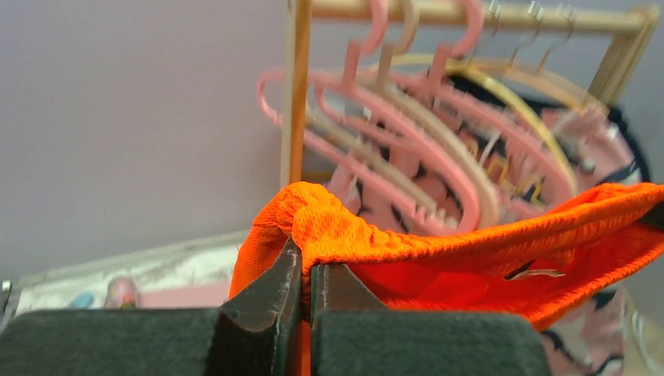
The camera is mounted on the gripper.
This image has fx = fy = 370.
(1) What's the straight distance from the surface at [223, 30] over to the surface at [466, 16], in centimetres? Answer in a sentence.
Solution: The surface at [223, 30] and the surface at [466, 16] sit about 40.9 centimetres from each other.
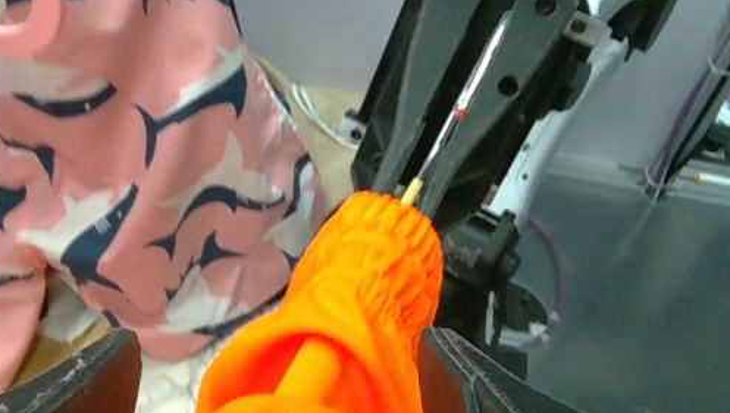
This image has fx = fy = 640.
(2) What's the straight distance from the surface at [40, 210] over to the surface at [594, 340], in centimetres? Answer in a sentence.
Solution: The surface at [40, 210] and the surface at [594, 340] sit about 56.4 centimetres from each other.
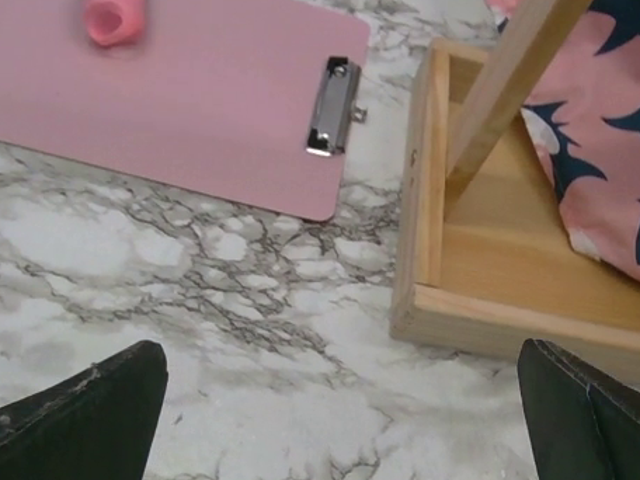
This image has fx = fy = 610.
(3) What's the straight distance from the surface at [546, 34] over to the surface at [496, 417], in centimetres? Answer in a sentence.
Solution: The surface at [546, 34] and the surface at [496, 417] sit about 23.5 centimetres from each other.
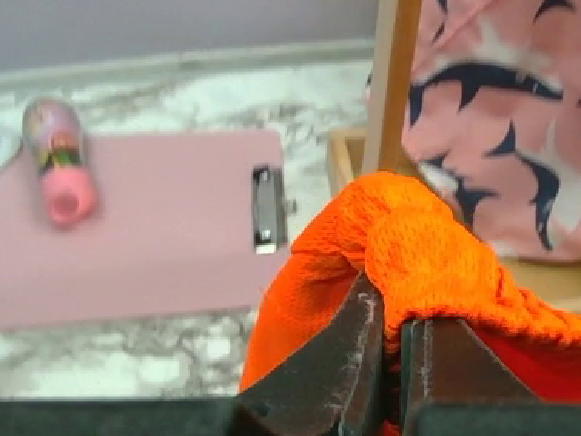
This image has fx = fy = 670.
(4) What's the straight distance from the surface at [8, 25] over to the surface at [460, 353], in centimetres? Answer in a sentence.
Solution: The surface at [8, 25] and the surface at [460, 353] sit about 75.3 centimetres from each other.
